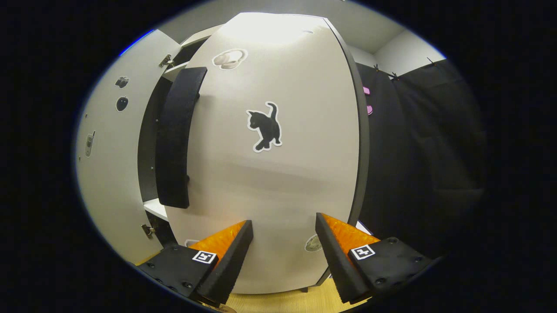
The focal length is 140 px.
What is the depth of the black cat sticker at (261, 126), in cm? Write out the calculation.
Actual size ≈ 3.2 cm
Edge pixels: (249, 129), (279, 124)
Size in the image = √((279 - 249)² + (129 - 124)²) = 30 px
Distance = focal length × actual size / size in the image = 140 × 3.2 / 30 = 14.9 cm
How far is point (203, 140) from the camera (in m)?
0.126
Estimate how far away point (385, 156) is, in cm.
62.0
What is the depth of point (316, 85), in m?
0.150
